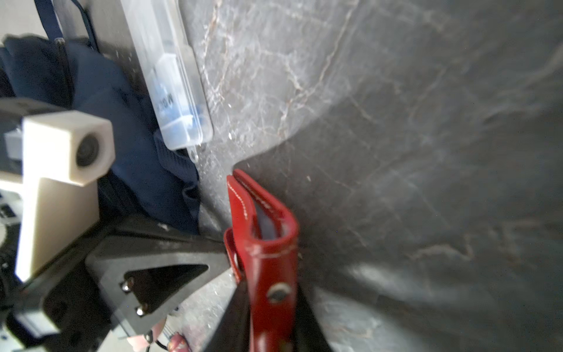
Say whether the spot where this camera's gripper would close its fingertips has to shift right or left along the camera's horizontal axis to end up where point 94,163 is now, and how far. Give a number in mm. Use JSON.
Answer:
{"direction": "left", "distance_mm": 89}

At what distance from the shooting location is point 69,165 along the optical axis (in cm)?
8.8

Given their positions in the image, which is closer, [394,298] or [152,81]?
[394,298]

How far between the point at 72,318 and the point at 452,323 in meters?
0.175

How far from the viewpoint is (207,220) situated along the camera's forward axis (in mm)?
171

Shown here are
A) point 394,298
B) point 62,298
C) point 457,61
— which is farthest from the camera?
point 62,298

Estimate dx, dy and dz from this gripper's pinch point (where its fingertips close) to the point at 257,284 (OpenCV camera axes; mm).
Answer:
(-3, -20, -35)

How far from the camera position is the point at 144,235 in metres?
0.134

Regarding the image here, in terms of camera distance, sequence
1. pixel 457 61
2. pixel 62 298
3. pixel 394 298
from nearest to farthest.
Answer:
pixel 457 61 → pixel 394 298 → pixel 62 298

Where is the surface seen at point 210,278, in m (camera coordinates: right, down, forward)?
(-0.043, 0.070, 0.142)

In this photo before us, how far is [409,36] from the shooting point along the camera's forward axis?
2.01 inches

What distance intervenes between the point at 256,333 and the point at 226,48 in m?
0.114

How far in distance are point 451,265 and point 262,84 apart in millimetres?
91

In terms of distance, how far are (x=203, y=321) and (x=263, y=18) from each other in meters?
0.345

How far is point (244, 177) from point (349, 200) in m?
0.056

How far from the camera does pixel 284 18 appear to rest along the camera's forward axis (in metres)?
0.072

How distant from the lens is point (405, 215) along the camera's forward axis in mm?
64

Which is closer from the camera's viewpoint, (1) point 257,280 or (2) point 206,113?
(1) point 257,280

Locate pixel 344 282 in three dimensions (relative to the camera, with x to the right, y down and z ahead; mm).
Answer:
(33, 45, 89)

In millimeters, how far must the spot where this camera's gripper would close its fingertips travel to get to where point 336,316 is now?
38

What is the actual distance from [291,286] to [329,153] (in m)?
0.046

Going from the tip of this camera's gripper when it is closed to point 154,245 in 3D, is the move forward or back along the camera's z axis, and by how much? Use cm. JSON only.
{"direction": "forward", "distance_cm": 3.0}

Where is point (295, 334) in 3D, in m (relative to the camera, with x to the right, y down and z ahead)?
(0.009, 0.050, 0.066)

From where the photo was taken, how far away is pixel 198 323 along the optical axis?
30.8cm

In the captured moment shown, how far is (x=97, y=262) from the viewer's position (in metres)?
0.114

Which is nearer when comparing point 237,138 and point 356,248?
point 356,248

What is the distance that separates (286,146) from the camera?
0.089m
